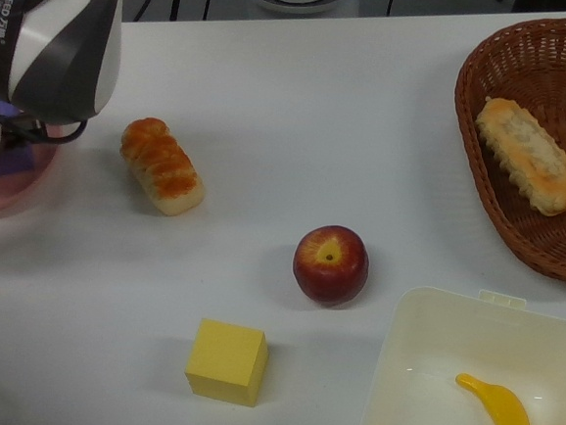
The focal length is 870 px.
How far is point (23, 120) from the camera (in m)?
0.877
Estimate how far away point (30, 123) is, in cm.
86.8
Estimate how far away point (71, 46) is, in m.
0.658
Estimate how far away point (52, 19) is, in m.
0.656
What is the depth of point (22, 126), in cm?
86.5
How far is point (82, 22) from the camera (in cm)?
66.2
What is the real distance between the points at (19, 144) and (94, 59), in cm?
28.8
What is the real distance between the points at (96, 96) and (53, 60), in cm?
4.3
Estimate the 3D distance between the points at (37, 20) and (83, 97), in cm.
6.3
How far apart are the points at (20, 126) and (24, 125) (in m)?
0.005
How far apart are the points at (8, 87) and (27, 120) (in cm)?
20.8
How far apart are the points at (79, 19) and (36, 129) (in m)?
0.239
